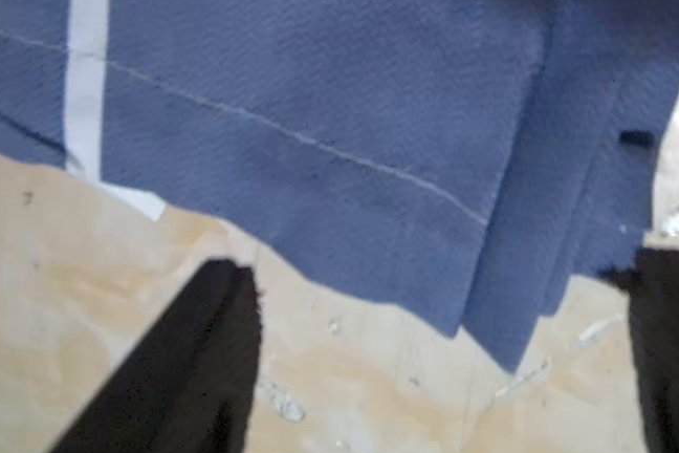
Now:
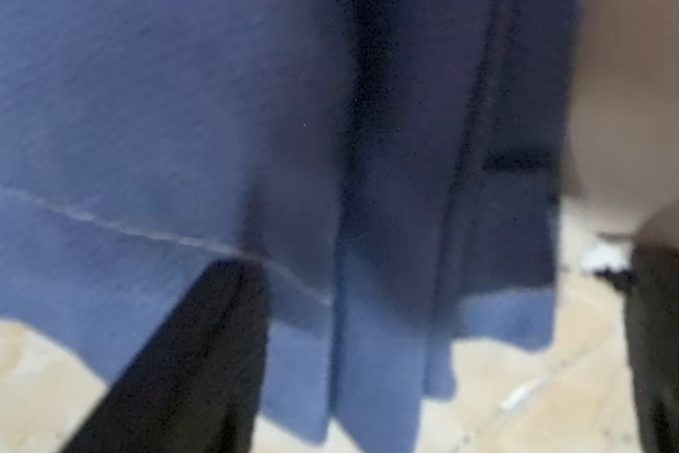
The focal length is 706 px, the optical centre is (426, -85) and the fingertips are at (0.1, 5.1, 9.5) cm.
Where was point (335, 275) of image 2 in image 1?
[494, 203]
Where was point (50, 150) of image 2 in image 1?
[293, 88]
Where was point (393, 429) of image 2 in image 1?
[515, 327]
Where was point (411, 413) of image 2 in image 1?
[530, 318]
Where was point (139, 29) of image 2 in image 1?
[381, 10]
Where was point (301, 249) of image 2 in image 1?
[472, 181]
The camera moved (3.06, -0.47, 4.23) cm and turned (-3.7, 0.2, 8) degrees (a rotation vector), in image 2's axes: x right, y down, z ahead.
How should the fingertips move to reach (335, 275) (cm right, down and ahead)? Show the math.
Match in image 1: (494, 203)
Lens distortion: small
Corrected for the turn = (494, 203) rotated by (3.7, -0.2, -8) degrees = (525, 139)
Disparity in x = 525 − 335 = 190 px
Pixels from centre = 525 − 426 = 99 px
Depth = (focal length × move right − pixels from centre × move ahead) ÷ disparity = (706 × 3.06 − 99 × 4.23) ÷ 190 = (2160.36 − 418.77) ÷ 190 = 1741.59 ÷ 190 = 9.2 cm
Right of the camera ≈ -1.2 cm
Down from the camera ≈ 4.4 cm
From the fingertips = (right, down, depth) − fingertips = (-1.2, 4.4, 9.2) − (0.1, 5.1, 9.5) = (-1.3, -0.7, -0.3) cm
Between the fingers? yes
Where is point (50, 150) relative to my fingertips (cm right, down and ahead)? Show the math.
Match in image 1: (293, 88)
Lens distortion: small
Corrected for the turn = (293, 88) rotated by (3.7, -0.2, -8) degrees = (314, 57)
Disparity in x = 314 − 50 = 264 px
Pixels from centre = 314 − 426 = -112 px
Depth = (focal length × move right − pixels from centre × move ahead) ÷ disparity = (706 × 3.06 − (-112) × 4.23) ÷ 264 = (2160.36 − (-473.76)) ÷ 264 = 2634.12 ÷ 264 = 10.0 cm
Right of the camera ≈ -5.3 cm
Down from the camera ≈ 3.1 cm
From the fingertips = (right, down, depth) − fingertips = (-5.3, 3.1, 10.0) − (0.1, 5.1, 9.5) = (-5.4, -2.0, 0.5) cm
Between the fingers? no
